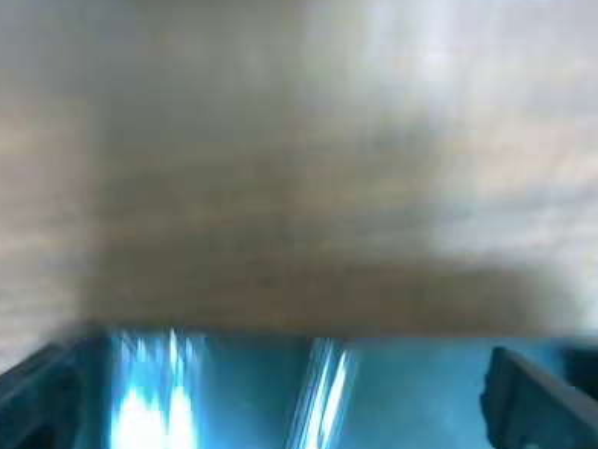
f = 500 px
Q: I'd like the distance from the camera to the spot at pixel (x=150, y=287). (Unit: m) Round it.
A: Roughly 0.20 meters.
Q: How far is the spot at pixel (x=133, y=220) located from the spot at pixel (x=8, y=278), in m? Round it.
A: Somewhere around 0.06 meters.
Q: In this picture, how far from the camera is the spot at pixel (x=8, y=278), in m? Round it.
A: I'd estimate 0.19 meters.
